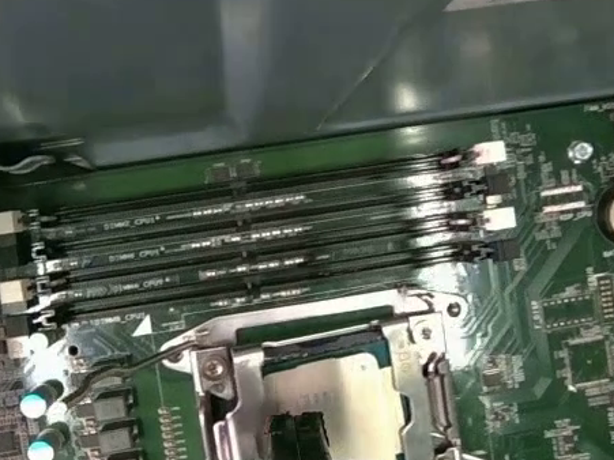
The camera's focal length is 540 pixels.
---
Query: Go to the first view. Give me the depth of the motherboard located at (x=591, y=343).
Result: approximately 19.4 cm
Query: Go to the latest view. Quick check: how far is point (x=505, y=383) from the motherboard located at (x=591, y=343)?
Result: approximately 3.3 cm
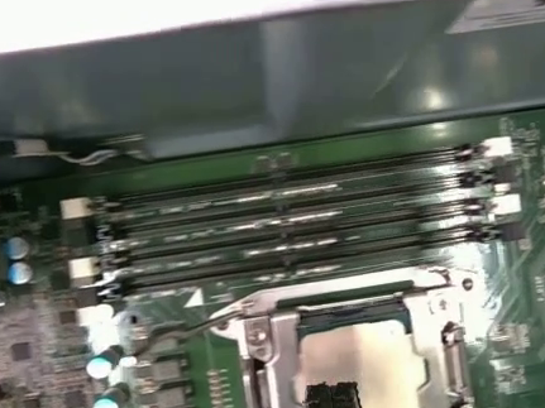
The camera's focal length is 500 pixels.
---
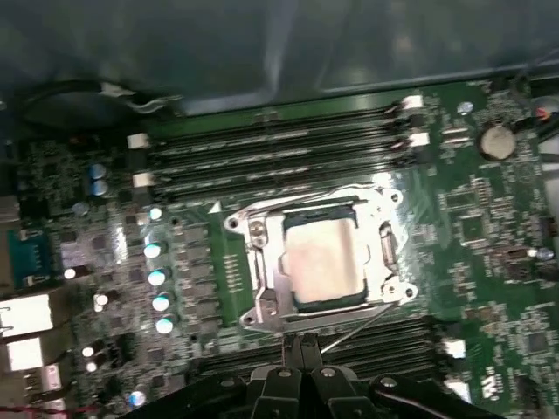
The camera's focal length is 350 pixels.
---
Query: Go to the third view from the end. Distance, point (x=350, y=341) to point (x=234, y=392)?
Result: approximately 4.1 cm
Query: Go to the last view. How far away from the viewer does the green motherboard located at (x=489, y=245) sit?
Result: approximately 20.6 cm
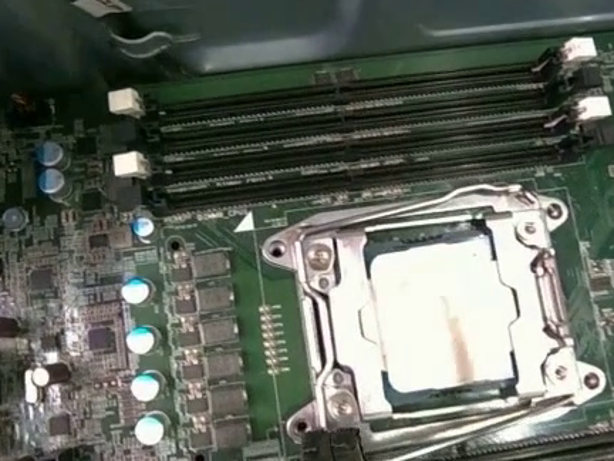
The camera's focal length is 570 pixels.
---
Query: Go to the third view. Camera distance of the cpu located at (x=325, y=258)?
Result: approximately 19.1 cm
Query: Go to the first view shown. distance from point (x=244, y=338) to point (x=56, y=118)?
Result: approximately 9.2 cm
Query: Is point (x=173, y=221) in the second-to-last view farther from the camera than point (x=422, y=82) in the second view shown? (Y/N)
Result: Y
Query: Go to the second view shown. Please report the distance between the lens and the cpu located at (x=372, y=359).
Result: approximately 18.0 cm
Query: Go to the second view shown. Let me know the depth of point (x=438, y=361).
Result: approximately 18.2 cm
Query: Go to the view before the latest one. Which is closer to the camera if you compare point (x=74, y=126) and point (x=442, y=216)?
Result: point (x=74, y=126)
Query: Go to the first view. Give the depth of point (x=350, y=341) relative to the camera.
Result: approximately 17.7 cm
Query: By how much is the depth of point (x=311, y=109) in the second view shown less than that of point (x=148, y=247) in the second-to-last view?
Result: 4.0 cm
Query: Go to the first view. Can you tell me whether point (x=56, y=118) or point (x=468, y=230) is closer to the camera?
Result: point (x=56, y=118)
